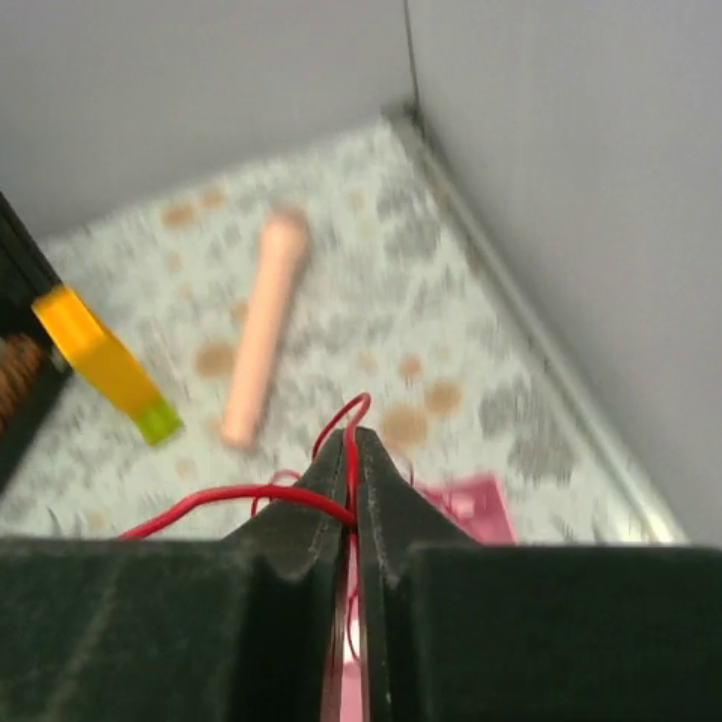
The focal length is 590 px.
end effector lateral offset to the pink box at pixel 473,503 = Right by 73 millimetres
the pink box at pixel 473,503 forward distance from tips along the approach axis = 92 millimetres
